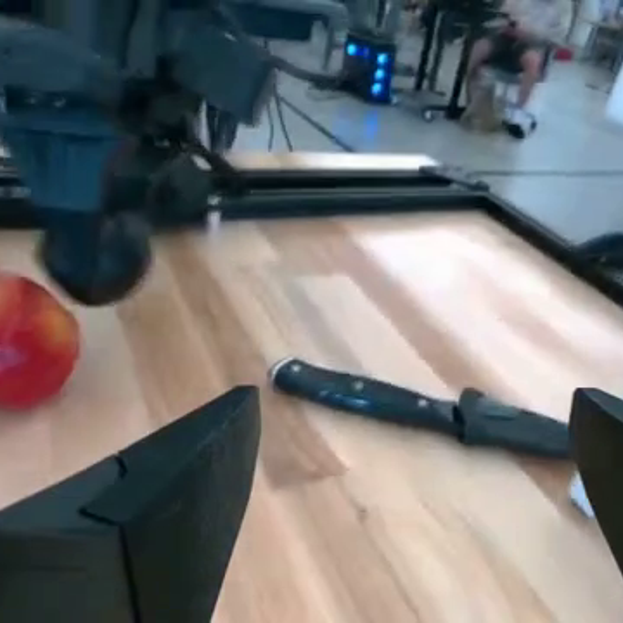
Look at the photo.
**Suppose you drive the end effector forward by 0.06m. Would you still come up short of the fruit at (4, 340)?**
Yes.

**Tell me the sideways offset of the fruit at (4, 340) relative to the end effector. [meters]**
0.174m to the left.

